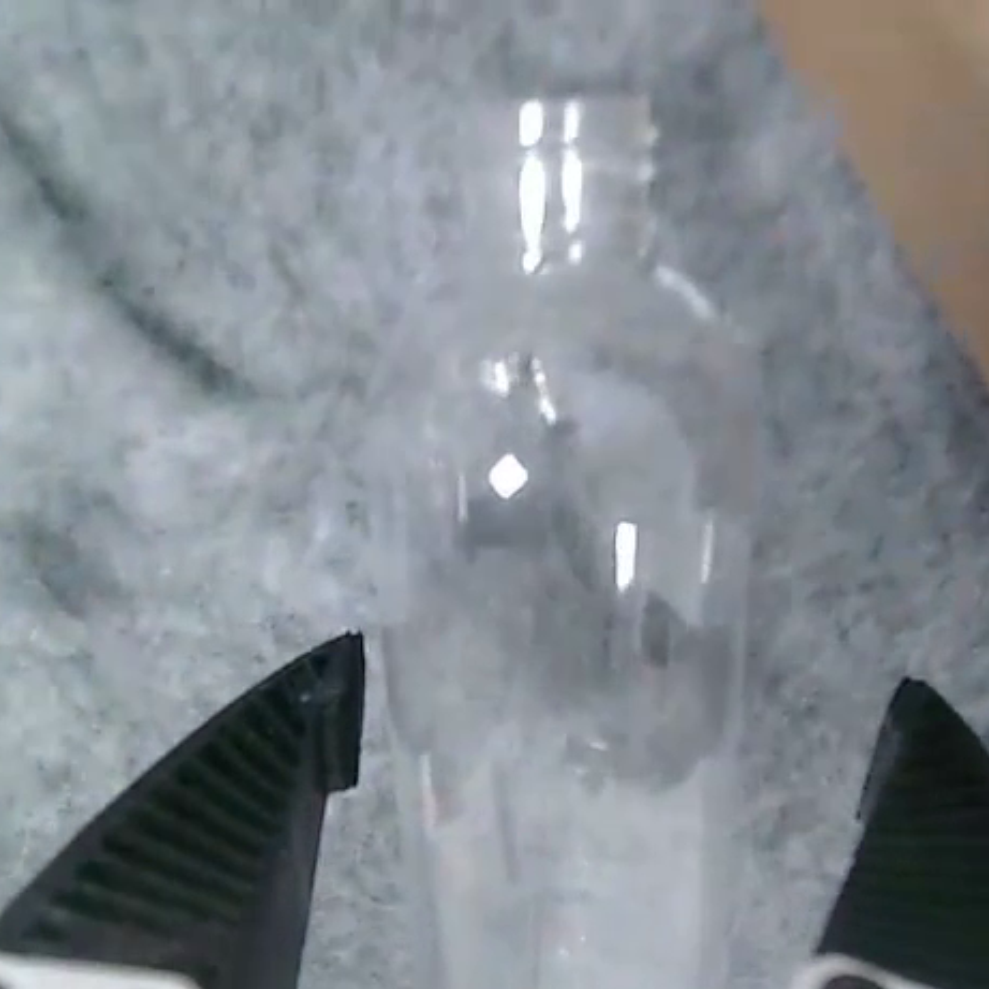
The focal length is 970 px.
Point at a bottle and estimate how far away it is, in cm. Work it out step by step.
Location: (565, 505)
Edge pixels: (380, 562), (747, 562)
Apparent size = 747 - 380 = 367 px
Physical size: about 5.2 cm
Depth = focal length * physical size / apparent size = 970 * 5.2 / 367 = 13.7 cm
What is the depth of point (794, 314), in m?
0.124
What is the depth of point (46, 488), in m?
0.135
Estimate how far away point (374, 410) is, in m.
0.130
